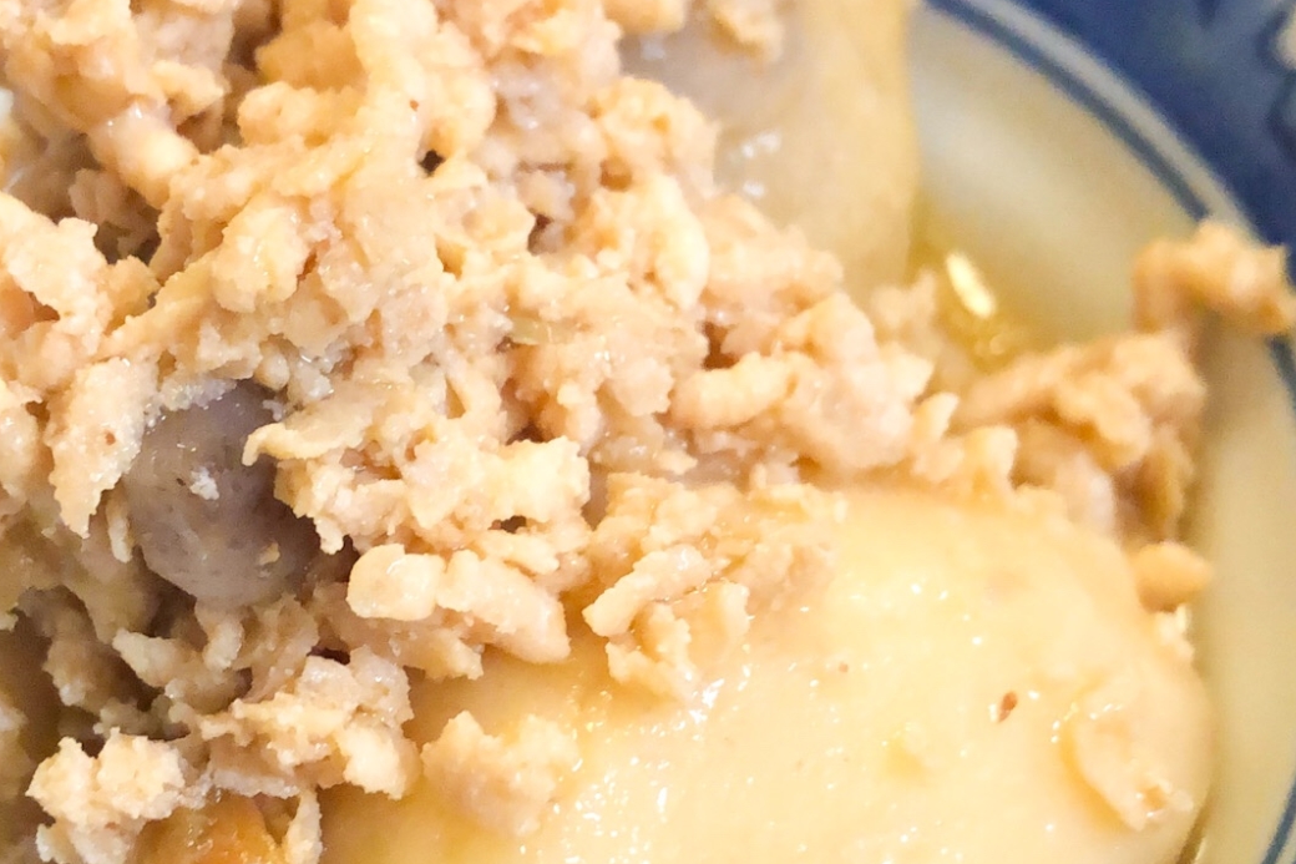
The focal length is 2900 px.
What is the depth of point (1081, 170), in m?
0.207
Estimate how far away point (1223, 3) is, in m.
0.195
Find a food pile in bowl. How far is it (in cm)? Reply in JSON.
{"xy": [430, 551], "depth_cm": 15.9}
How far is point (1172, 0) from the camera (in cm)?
19.9
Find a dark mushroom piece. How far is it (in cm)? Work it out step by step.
Location: (216, 504)
Edges: (186, 404), (246, 606)
Size in pixels = √((246 - 186)² + (606 - 404)²) = 211 px
Real size ≈ 1.2 cm
Distance = focal length · real size / size in pixels = 2900 · 1.2 / 211 = 16.5 cm
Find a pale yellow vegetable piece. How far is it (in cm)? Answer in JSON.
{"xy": [781, 860], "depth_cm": 16.3}
